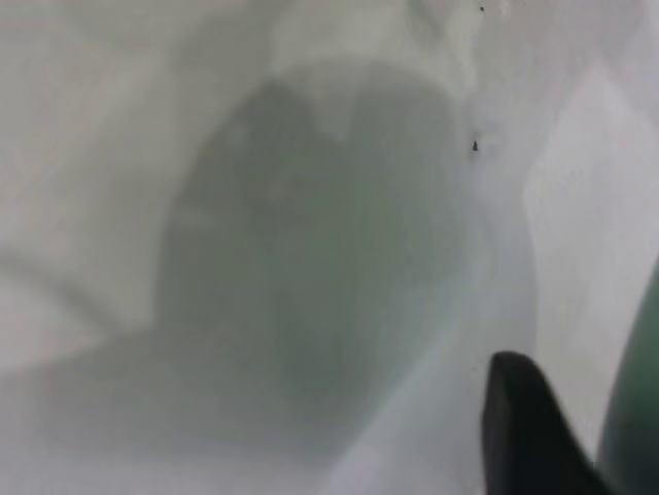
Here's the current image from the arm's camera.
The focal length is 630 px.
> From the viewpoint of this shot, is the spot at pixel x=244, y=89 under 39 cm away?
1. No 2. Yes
2
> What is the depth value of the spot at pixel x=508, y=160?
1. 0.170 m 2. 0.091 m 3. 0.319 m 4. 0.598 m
3
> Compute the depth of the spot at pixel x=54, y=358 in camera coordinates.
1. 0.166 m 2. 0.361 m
1
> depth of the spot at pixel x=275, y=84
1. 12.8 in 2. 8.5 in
2
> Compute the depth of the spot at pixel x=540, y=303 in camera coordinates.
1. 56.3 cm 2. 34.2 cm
2
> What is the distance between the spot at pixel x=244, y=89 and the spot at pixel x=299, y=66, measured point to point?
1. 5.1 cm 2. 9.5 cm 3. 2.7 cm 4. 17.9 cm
3
